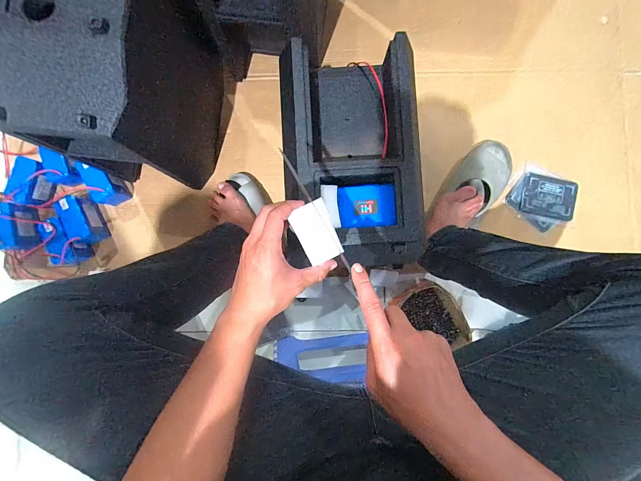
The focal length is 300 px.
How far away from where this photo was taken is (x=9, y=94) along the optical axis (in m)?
0.426

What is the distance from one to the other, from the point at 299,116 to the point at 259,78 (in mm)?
420

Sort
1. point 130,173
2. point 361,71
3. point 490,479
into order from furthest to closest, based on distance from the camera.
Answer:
1. point 130,173
2. point 361,71
3. point 490,479

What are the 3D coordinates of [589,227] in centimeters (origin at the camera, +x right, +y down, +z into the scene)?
(77.7, -3.7, 86.4)

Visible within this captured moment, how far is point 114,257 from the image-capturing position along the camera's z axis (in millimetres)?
790

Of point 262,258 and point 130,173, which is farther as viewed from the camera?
point 130,173

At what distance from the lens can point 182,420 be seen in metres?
0.297

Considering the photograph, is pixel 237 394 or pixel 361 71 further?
pixel 361 71

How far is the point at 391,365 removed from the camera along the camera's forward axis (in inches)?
10.86

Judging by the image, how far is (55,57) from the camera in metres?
0.413

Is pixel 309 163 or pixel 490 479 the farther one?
pixel 309 163

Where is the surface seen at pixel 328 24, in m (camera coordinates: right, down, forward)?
(0.022, -0.579, 0.803)

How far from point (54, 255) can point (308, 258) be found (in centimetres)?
71.5

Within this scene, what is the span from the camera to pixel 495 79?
798mm

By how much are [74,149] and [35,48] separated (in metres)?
0.196

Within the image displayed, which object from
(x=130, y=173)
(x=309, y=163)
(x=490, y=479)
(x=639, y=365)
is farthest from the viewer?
(x=130, y=173)

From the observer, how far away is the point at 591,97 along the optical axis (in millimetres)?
793

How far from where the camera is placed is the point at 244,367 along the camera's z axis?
322 mm

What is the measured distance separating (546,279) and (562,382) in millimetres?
158

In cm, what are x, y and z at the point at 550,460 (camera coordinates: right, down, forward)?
(26.2, 25.1, 34.2)

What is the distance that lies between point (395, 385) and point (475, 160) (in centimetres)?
66.6

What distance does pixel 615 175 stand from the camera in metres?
0.823

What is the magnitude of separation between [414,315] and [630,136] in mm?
752
